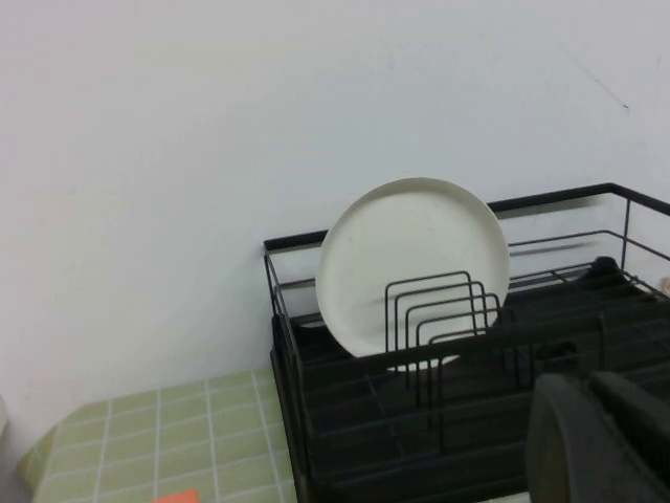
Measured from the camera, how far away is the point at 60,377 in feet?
2.22

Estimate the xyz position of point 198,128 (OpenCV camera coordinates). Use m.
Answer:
(-0.129, -0.127, 0.614)

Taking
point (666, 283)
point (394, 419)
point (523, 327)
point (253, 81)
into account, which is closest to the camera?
point (523, 327)

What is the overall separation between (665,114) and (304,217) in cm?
42.0

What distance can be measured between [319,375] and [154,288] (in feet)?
1.00

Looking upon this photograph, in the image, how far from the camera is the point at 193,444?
59.0cm

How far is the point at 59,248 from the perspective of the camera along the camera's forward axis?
0.63 m

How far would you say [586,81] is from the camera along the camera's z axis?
676 mm

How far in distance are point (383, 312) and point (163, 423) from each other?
0.24 meters

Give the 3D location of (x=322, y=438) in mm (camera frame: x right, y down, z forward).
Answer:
(-6, 135, 477)

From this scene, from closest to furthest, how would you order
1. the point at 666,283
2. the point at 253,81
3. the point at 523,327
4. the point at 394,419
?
1. the point at 523,327
2. the point at 394,419
3. the point at 253,81
4. the point at 666,283

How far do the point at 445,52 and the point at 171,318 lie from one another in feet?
1.29

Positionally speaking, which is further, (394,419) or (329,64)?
(329,64)

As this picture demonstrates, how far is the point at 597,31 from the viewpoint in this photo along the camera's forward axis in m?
0.66

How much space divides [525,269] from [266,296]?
30.9 centimetres

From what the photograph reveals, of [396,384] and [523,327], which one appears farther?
[396,384]

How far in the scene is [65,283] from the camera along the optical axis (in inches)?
25.30

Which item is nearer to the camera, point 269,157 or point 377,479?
point 377,479

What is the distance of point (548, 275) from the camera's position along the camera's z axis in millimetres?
763

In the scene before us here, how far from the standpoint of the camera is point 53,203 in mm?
614

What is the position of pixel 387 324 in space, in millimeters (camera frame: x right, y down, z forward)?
(56, 64, 624)

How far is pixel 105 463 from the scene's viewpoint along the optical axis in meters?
0.58

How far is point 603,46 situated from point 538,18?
0.08 metres
